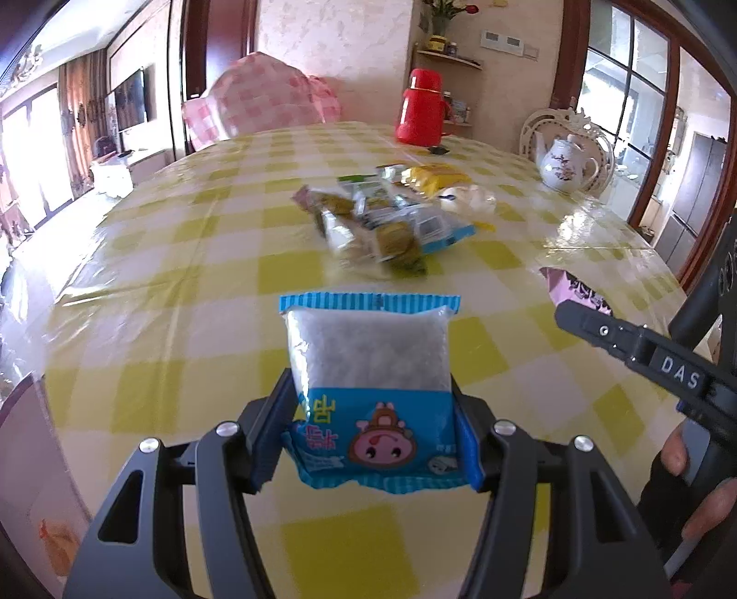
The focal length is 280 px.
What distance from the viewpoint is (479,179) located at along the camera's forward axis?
521mm

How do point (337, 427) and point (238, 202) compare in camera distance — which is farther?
point (238, 202)

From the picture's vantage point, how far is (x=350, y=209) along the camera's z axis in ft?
0.856

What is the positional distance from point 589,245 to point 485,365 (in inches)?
15.14

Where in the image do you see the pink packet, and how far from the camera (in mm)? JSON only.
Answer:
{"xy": [571, 286], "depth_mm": 162}

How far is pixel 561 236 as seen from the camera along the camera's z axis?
379 millimetres

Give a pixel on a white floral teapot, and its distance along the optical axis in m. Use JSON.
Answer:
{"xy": [564, 166], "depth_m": 0.535}

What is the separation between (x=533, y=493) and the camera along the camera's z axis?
49 millimetres

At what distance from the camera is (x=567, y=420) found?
0.501 feet

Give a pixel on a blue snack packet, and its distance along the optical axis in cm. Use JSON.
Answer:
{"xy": [369, 369], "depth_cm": 9.3}

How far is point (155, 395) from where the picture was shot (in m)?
0.141

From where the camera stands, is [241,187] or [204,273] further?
[241,187]

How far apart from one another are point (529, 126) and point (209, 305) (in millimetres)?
1637

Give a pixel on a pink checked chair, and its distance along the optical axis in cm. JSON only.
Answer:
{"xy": [258, 102], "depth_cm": 95.4}

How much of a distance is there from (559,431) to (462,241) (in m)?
0.230

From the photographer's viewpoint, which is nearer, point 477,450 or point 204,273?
point 477,450

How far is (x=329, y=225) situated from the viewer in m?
0.247

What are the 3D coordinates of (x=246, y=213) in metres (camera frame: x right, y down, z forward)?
(-0.151, -0.113, 0.319)

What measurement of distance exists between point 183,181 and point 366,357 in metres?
0.540

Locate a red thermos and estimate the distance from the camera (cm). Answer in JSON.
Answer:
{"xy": [419, 108], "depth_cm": 63.2}

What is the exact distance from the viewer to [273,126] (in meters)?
1.024

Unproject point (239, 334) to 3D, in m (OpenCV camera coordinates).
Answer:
(-0.091, 0.022, 0.186)
